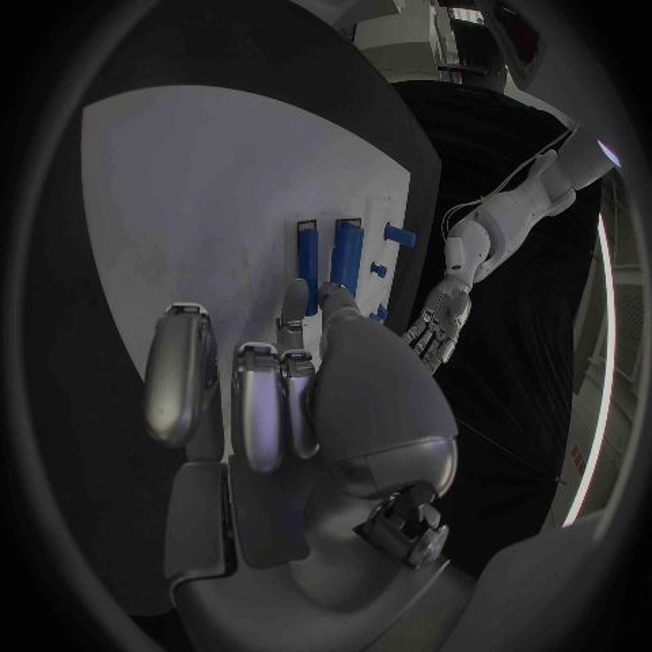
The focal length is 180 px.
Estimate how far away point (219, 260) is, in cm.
9.8
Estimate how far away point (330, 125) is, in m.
0.12
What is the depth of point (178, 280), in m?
0.08
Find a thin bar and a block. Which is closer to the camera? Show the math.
Thin bar: at (310, 251), depth ≈ 12.5 cm
Block: at (348, 254), depth ≈ 14.7 cm
Depths: 12.5 < 14.7
Closer to the camera: thin bar
